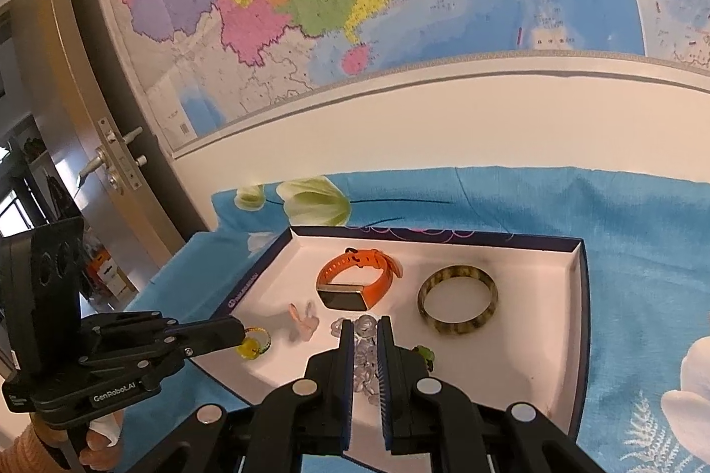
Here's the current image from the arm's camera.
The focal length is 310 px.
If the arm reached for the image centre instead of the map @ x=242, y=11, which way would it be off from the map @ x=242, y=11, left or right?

right

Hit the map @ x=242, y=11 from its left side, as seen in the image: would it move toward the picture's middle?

yes

